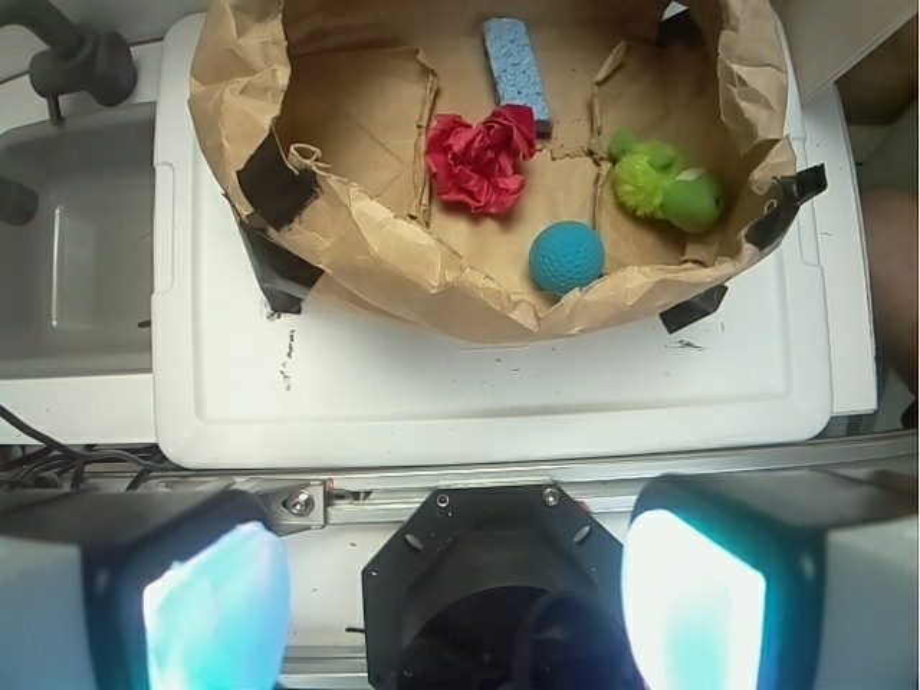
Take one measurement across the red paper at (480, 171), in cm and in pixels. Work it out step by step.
Real size: about 4.7 cm
Edge pixels: (480, 124), (480, 212)
Apparent size = 212 - 124 = 88 px
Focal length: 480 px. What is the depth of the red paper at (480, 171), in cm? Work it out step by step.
Depth = focal length * real size / apparent size = 480 * 4.7 / 88 = 25.6 cm
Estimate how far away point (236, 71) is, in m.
0.179
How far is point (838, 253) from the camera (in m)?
0.277
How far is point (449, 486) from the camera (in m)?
0.266
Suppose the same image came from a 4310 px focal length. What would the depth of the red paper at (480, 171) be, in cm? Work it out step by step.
Depth = focal length * real size / apparent size = 4310 * 4.7 / 88 = 230.2 cm
